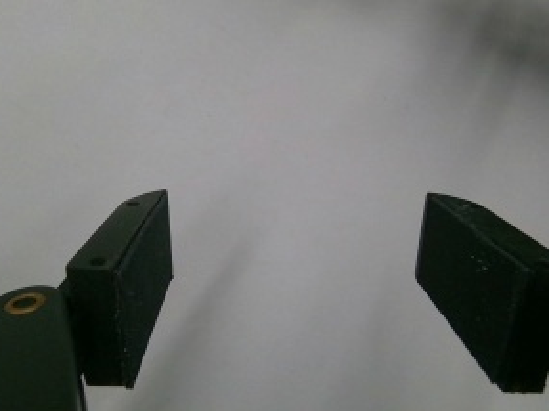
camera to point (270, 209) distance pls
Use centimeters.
18.2 cm
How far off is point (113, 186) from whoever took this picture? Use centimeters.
16.6 cm
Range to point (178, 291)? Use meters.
0.154 m
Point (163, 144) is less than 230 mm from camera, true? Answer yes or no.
yes
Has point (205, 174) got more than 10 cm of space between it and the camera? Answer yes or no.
yes
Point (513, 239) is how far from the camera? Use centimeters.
8.3 cm
